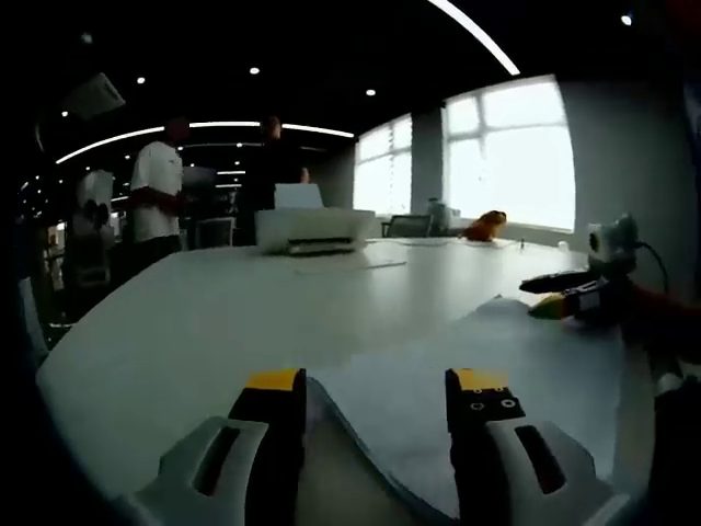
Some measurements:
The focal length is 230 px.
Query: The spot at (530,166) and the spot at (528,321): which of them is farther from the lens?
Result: spot at (530,166)
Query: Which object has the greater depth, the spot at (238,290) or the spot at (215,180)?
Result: spot at (215,180)
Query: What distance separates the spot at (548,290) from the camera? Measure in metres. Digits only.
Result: 0.26
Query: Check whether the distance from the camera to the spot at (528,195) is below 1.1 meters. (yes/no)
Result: No
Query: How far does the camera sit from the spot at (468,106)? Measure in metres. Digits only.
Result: 2.33
